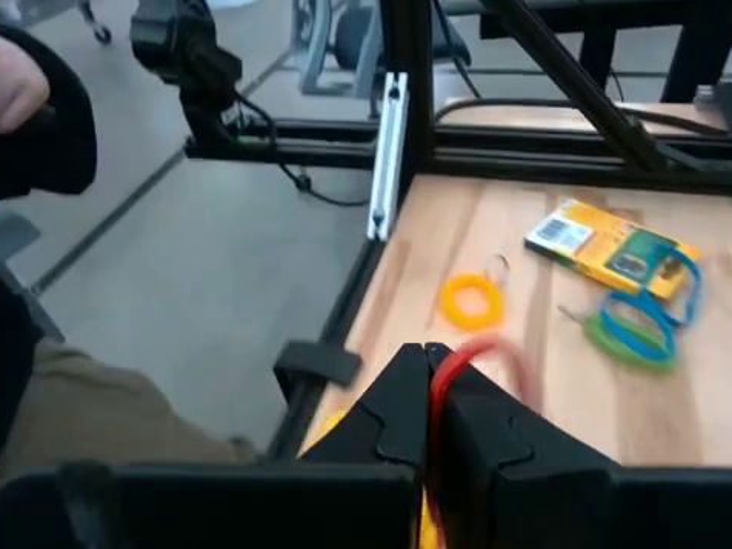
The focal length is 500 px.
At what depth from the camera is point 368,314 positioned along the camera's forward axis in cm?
39.0

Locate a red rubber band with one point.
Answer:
(475, 363)

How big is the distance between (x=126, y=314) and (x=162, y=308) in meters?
0.114

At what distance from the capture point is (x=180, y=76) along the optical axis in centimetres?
52.2

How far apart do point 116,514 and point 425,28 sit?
0.459 meters

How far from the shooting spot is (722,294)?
360mm

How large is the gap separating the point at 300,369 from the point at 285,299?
4.083 feet

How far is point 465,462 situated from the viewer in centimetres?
7.1

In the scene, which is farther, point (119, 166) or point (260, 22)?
point (260, 22)

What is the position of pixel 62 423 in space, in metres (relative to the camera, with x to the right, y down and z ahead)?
(-0.378, 0.186, 0.623)

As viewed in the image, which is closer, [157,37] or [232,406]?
[157,37]

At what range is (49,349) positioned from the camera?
2.261 feet

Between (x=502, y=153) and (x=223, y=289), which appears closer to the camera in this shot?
(x=502, y=153)

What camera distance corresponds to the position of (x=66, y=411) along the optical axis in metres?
0.632

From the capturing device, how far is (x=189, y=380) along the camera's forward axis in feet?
4.566

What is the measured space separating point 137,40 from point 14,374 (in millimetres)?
438

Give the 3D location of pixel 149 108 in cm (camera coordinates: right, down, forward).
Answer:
(-119.9, -92.3, 278.7)

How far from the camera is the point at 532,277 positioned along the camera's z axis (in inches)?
15.59
